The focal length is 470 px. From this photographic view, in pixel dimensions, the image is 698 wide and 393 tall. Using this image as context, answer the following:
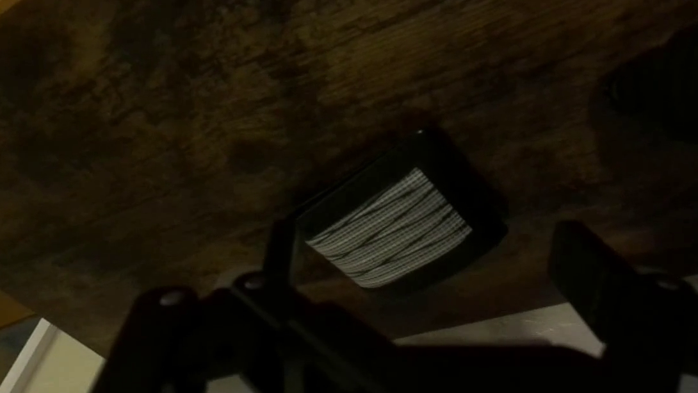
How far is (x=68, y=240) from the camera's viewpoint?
1.146 feet

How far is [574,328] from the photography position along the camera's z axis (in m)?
0.375

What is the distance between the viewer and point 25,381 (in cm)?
69.8

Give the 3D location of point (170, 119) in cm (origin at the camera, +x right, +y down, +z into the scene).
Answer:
(-10.5, -4.5, 27.3)

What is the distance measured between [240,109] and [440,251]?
5.78 inches

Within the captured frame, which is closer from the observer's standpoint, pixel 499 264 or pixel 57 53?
pixel 57 53

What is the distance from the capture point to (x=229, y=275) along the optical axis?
0.369 meters

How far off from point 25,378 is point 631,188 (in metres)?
0.828

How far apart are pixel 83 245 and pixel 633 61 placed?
37.4 cm

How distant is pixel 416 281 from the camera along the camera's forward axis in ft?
1.005

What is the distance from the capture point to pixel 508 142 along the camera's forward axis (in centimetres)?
27.4

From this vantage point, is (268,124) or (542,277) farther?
(542,277)

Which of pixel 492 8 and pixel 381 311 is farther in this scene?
pixel 381 311

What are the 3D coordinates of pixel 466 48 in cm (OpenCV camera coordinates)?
(5.9, -7.4, 23.8)

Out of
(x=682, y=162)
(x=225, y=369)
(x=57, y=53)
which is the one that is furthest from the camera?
(x=682, y=162)

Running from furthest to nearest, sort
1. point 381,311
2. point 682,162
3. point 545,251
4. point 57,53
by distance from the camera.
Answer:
point 381,311 > point 545,251 > point 682,162 > point 57,53

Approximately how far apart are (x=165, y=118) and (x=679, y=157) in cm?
29.8

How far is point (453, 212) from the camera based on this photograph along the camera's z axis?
0.279 m

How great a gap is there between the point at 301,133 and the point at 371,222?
68 mm

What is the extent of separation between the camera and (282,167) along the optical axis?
0.294 m

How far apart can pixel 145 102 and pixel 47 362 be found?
0.650m

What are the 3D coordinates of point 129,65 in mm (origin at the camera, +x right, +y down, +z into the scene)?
(-119, -71, 252)

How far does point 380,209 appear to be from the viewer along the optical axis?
280 millimetres
